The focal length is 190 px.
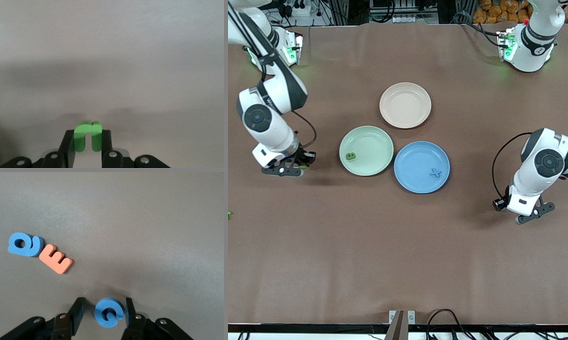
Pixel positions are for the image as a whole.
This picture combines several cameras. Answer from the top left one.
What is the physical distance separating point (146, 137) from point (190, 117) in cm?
5.2

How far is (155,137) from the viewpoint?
210 mm

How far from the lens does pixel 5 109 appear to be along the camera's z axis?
191 mm

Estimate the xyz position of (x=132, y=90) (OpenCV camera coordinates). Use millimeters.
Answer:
(22, 6, 197)

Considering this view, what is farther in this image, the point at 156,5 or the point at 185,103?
the point at 185,103

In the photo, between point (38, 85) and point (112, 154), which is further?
point (38, 85)

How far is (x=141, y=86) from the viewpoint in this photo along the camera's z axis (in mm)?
196

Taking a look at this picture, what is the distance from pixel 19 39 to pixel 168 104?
6.62 inches

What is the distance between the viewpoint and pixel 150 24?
0.600 ft

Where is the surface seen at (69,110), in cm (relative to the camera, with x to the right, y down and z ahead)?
(-4.5, 2.7, 19.6)

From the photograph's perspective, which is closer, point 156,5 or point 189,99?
point 156,5

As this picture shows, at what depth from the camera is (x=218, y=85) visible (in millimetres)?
202

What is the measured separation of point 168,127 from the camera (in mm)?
209

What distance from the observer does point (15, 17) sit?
172 mm

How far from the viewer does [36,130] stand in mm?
198

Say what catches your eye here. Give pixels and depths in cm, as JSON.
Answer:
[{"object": "small green foam letter", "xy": [87, 128], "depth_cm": 14.0}]

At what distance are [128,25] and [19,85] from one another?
12.8 centimetres

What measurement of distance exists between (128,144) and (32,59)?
13.7 cm
